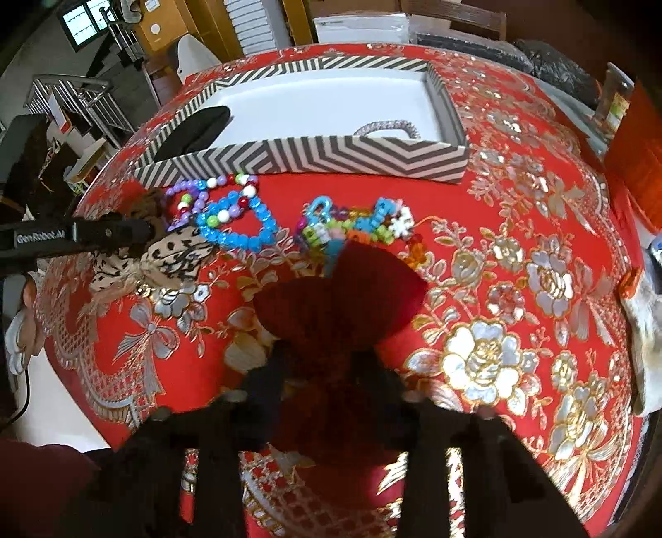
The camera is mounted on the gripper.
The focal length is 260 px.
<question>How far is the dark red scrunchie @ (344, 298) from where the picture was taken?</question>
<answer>around 122 millimetres</answer>
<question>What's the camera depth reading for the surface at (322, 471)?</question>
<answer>around 105 millimetres</answer>
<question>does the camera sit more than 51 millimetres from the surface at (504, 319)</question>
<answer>yes</answer>
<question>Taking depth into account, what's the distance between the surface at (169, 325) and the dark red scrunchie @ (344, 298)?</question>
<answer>around 127 millimetres</answer>
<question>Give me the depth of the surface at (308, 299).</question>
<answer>around 125 millimetres</answer>
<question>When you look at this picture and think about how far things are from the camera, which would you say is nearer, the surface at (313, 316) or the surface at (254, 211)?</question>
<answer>the surface at (313, 316)</answer>
